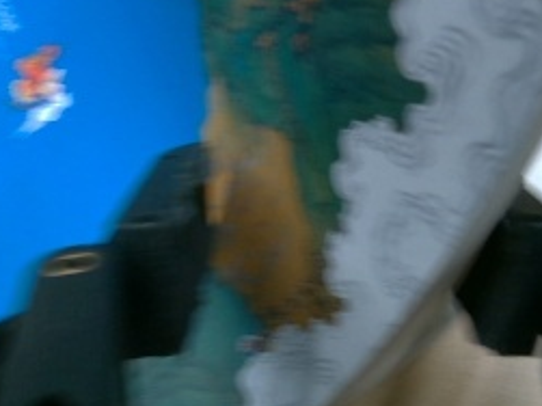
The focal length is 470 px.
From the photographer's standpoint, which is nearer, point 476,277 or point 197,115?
point 476,277

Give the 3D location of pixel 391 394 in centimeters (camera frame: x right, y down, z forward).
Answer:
(3.1, 4.9, 12.0)

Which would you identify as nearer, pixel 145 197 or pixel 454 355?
pixel 145 197

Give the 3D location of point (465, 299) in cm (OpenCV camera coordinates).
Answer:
(3.7, 1.8, 8.7)

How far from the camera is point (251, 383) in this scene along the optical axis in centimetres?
8.2

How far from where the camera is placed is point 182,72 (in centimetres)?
14.6

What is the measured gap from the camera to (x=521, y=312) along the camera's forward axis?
0.077 metres

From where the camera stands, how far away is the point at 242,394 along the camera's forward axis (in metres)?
0.082

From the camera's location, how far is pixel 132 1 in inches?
6.46

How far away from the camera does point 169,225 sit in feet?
0.240

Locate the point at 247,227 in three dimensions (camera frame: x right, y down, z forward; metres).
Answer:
(-0.004, 0.004, 0.085)

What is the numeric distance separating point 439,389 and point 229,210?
0.074 meters

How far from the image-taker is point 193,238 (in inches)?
3.14

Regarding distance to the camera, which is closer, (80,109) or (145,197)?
(145,197)

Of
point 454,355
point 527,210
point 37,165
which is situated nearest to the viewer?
point 527,210

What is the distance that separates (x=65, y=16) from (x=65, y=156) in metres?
0.061

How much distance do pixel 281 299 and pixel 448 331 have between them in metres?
0.063

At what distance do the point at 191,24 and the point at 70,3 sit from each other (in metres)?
0.054

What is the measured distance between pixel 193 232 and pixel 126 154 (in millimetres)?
69

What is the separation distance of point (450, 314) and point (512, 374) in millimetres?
20

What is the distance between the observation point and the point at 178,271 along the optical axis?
76mm

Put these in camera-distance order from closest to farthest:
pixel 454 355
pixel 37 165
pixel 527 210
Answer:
pixel 527 210 < pixel 454 355 < pixel 37 165

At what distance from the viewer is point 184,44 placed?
0.150 meters
